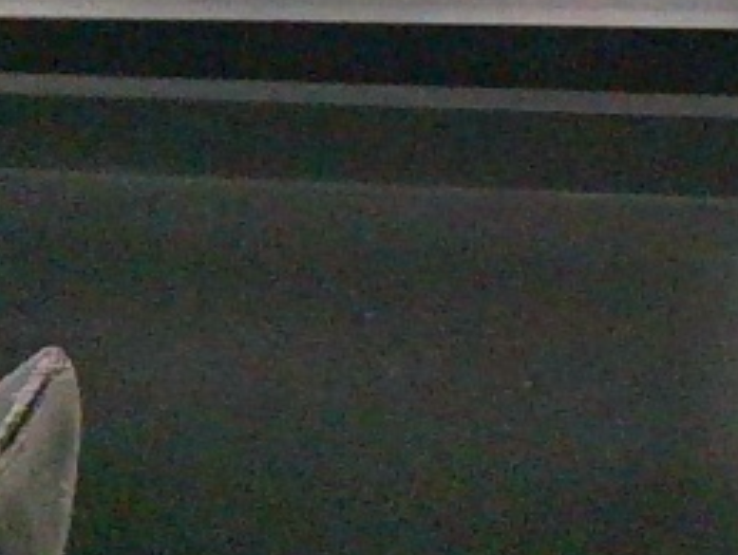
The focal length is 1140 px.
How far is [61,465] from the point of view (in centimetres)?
10.0

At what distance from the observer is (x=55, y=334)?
2.397ft

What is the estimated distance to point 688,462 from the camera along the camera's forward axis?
0.617 metres

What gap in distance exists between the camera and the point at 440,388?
2.196 ft

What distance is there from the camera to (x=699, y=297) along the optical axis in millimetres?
712

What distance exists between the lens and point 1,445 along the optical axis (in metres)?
0.088

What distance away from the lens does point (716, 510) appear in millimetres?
589

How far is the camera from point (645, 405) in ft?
2.131

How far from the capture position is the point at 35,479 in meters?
0.094
